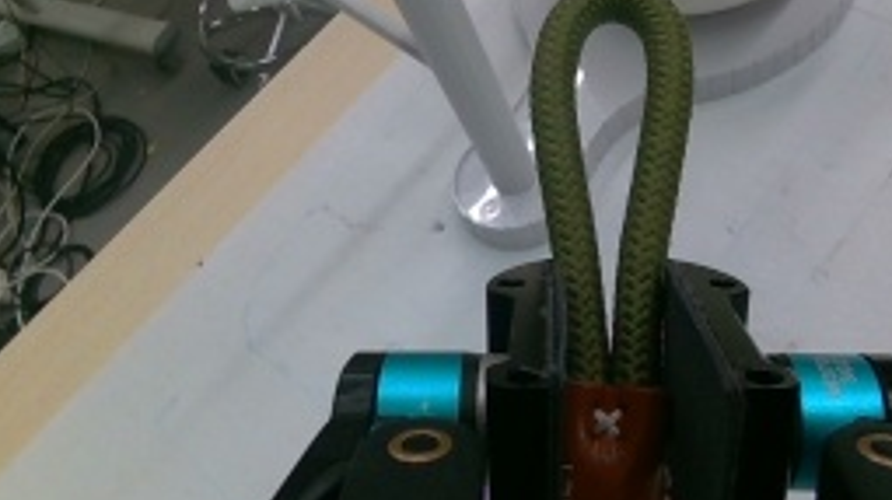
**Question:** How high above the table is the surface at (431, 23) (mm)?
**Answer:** about 110 millimetres

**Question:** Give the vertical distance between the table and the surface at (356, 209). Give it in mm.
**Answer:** about 0 millimetres

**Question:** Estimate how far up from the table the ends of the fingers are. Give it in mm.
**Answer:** about 171 millimetres

